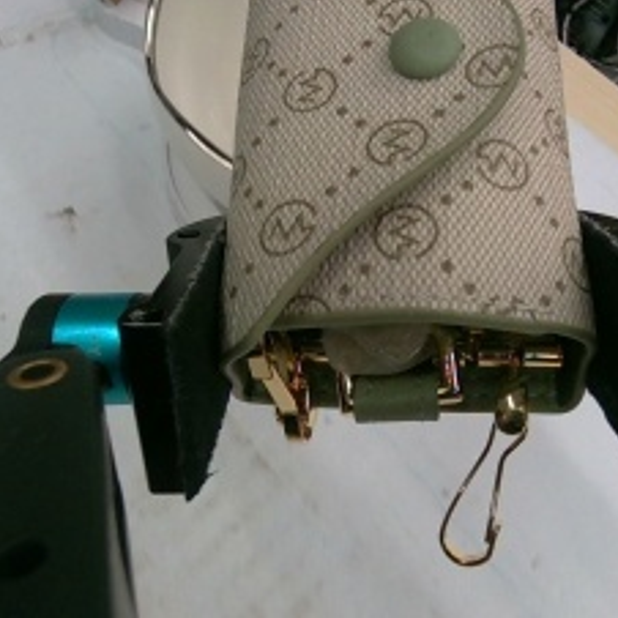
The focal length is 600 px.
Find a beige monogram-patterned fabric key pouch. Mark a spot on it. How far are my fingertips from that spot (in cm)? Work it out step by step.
Where the fingertips would meet: pixel (401, 323), depth ≈ 11.2 cm
Beige monogram-patterned fabric key pouch: pixel (406, 293), depth ≈ 8.4 cm
Ahead = object depth - fingertip depth = 8.4 - 11.2 = -2.8 cm
Right of the fingertips ≈ -0.2 cm
Down from the fingertips ≈ -0.6 cm
Straight-line distance = √(ahead² + right² + down²) = √((-2.8)² + (-0.2)² + (-0.6)²) = 2.9 cm
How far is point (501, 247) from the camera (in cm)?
8.7
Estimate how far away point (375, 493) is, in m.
0.207
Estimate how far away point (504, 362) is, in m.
0.092
